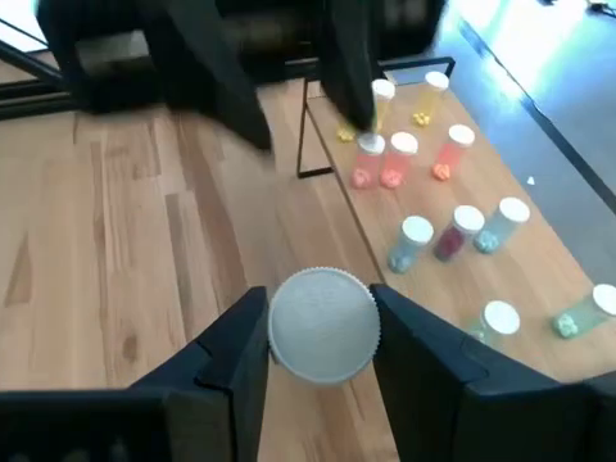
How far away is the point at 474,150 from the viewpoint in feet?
1.67

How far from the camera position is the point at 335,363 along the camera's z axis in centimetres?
9.1

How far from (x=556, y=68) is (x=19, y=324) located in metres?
2.72

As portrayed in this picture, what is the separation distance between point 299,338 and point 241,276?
0.47 meters

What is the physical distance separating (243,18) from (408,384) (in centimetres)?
17.8

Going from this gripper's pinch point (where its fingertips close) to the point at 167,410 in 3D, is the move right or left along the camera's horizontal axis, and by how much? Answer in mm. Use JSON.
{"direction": "left", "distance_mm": 16}

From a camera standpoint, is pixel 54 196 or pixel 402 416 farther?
pixel 54 196

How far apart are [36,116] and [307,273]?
76.2 centimetres

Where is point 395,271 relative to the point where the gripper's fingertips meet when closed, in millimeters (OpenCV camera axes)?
(79, 20, 293)

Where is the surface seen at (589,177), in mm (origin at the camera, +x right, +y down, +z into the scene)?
(1250, -237, 1913)

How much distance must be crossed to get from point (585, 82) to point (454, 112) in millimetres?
2277

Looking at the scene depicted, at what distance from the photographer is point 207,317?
0.51 metres

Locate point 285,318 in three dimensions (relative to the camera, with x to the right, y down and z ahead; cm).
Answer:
(-0.5, 2.0, 9.3)

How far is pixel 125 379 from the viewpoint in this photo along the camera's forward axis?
0.46 m

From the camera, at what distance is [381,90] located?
1.488 feet

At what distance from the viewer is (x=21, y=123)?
65.8 centimetres

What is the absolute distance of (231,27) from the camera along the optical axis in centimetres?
19.2

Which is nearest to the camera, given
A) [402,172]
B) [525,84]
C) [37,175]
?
[402,172]

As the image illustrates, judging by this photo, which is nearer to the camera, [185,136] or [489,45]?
[185,136]

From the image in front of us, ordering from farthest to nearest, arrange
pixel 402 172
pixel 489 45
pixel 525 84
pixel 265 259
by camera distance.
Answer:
pixel 489 45 → pixel 525 84 → pixel 265 259 → pixel 402 172

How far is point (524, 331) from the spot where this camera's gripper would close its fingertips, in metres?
0.34

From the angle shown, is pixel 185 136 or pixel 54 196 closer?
pixel 54 196

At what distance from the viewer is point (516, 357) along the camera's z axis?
1.211 ft

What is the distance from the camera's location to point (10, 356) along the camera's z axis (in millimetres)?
460

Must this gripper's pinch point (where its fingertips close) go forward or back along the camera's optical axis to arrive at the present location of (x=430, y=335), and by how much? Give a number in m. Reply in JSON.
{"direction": "back", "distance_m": 0.033}

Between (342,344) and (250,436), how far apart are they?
27 mm

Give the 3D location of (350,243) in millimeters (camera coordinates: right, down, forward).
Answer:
(60, 17, 593)
